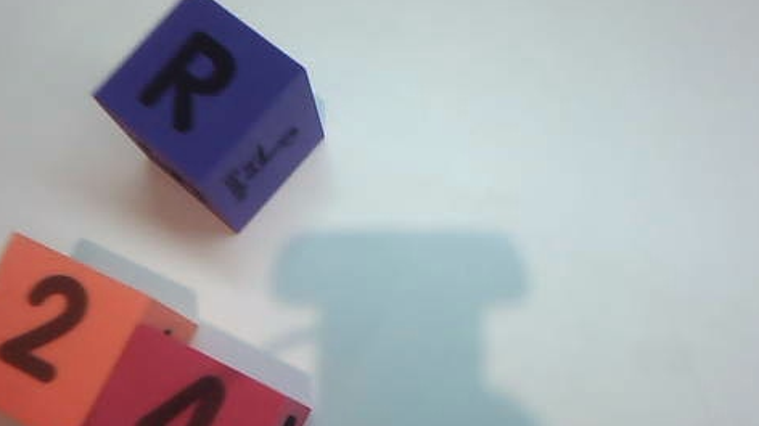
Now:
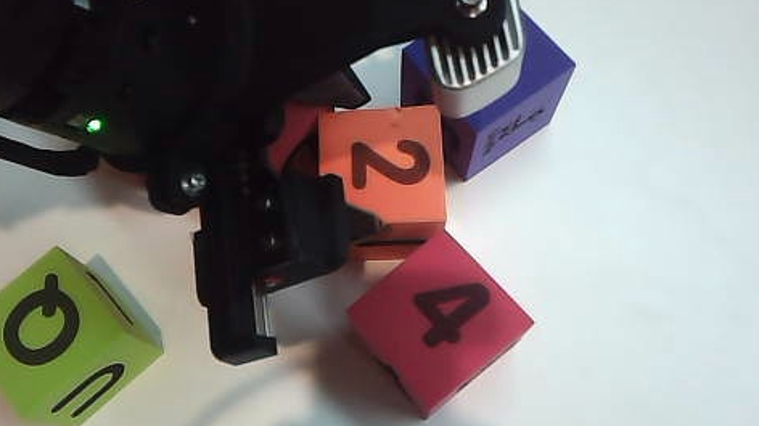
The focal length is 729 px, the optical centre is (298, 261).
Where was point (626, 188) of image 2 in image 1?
[429, 199]
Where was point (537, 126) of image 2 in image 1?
[307, 146]
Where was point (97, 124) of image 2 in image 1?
moved
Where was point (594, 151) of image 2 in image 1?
[384, 161]
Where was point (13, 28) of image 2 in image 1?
out of view
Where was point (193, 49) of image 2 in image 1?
out of view
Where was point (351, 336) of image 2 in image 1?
out of view
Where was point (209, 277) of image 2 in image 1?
moved
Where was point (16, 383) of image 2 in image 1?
out of view
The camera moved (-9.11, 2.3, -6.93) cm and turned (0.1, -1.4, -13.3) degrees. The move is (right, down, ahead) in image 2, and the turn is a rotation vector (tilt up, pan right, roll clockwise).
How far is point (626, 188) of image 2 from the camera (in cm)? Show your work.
In image 1: (429, 199)
Lens distortion: small
Without the rotation = (429, 199) rotated by (-0.1, 1.4, 13.3) degrees = (458, 234)
Parallax in x = 458 - 626 = -168 px
Pixels from centre = 458 - 298 = 160 px
Depth = (focal length × move right - pixels from centre × move ahead) / parallax = (729 × (-9.11) - 160 × (-6.93)) / (-168) = (-6641.19 - (-1108.8)) / (-168) = -5532.39 / (-168) = 32.9 cm
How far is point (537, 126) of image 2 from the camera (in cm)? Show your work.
In image 1: (307, 146)
Lens distortion: small
Without the rotation = (307, 146) rotated by (-0.1, 1.4, 13.3) degrees = (351, 154)
Parallax in x = 351 - 537 = -186 px
Pixels from centre = 351 - 298 = 53 px
Depth = (focal length × move right - pixels from centre × move ahead) / parallax = (729 × (-9.11) - 53 × (-6.93)) / (-186) = (-6641.19 - (-367.29)) / (-186) = -6273.9 / (-186) = 33.7 cm
